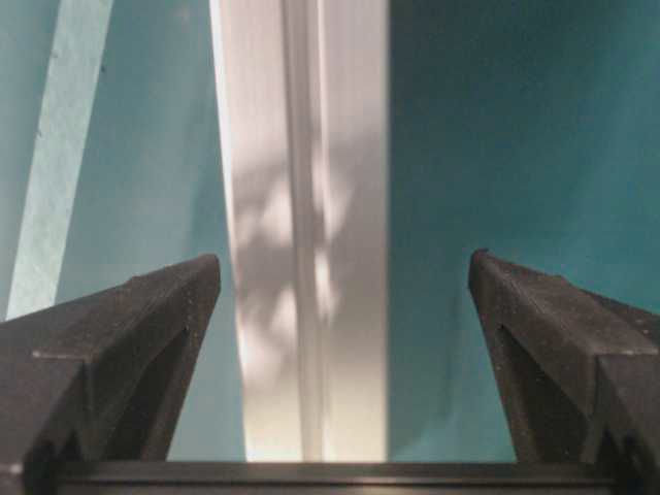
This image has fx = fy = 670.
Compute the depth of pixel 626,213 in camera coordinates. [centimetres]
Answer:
Seen from the camera, pixel 626,213 lies at a depth of 18.4 centimetres.
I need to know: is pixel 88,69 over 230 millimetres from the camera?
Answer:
No.
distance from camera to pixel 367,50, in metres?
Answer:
In camera coordinates, pixel 367,50 has a depth of 0.111 metres.
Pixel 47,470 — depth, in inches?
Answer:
The range from the camera to pixel 47,470 is 2.9 inches.
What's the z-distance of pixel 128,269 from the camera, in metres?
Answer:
Measured from the camera, pixel 128,269 is 0.177 metres away.
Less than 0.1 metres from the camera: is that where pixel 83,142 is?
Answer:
No.
